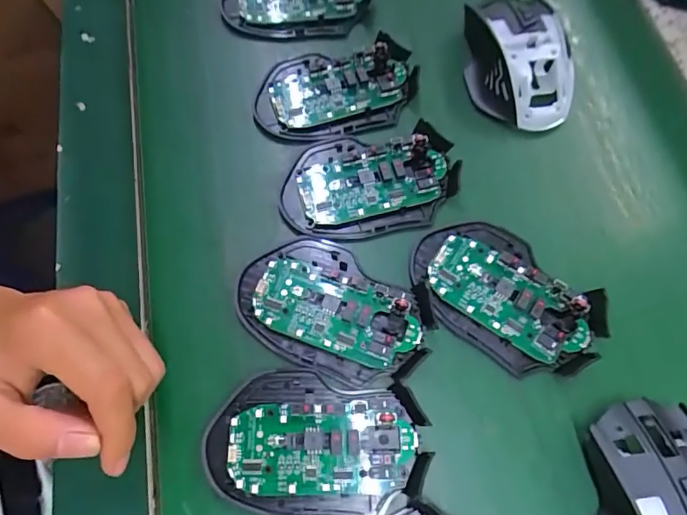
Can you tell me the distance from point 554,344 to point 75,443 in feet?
0.809

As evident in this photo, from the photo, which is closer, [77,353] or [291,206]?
[77,353]

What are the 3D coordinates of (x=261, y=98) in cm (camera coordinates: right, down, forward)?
(-5.9, -11.4, 35.1)

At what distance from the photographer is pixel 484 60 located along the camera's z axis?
0.343 meters

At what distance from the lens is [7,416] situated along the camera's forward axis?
8.31 inches

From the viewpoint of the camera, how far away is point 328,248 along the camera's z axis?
30.6cm

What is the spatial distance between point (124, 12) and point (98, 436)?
30.9 cm

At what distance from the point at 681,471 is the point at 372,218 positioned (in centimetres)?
20.8

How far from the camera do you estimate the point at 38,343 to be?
0.700 feet

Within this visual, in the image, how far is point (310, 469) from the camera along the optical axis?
10.09 inches

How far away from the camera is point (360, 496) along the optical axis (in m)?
0.253

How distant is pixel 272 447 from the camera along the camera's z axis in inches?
10.20

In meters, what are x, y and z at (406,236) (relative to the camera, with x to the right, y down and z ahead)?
(0.040, -0.013, 0.312)

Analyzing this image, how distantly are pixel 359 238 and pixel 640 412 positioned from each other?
184 millimetres

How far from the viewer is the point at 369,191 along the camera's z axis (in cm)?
31.4

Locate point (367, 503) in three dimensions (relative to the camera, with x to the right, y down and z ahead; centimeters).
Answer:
(1.2, 12.8, 25.3)

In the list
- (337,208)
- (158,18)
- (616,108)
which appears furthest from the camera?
(158,18)

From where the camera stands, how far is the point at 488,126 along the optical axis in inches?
13.61

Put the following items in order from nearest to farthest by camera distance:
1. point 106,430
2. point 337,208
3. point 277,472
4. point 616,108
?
point 106,430 < point 277,472 < point 337,208 < point 616,108

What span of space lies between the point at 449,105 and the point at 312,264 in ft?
0.523

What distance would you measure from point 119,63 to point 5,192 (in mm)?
370

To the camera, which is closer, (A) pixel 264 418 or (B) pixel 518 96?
(A) pixel 264 418

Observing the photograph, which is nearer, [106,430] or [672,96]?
[106,430]
